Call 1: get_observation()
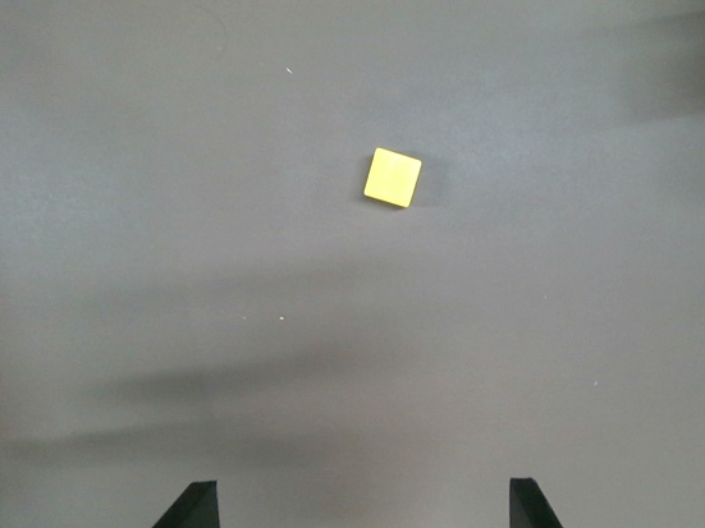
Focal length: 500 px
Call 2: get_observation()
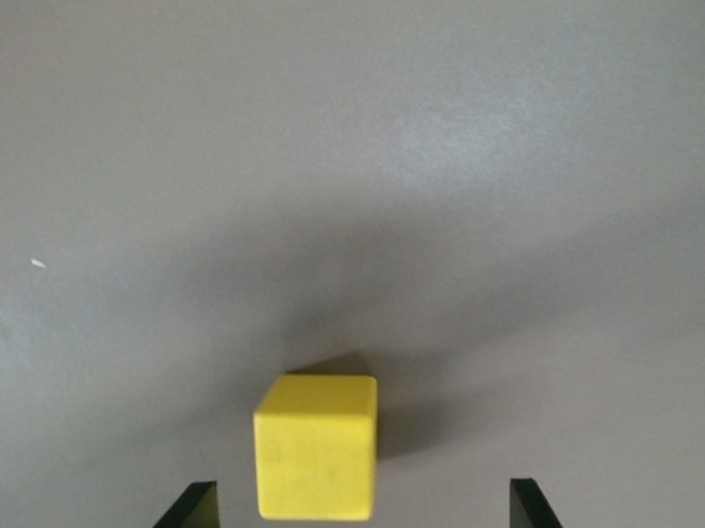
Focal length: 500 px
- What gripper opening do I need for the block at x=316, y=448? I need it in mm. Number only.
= 52
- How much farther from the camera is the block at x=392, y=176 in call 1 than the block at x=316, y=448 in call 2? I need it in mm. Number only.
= 305
